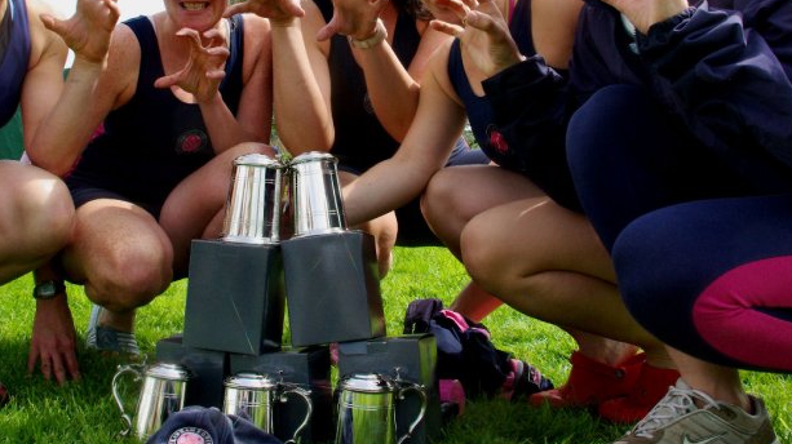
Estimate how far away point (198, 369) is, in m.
2.352
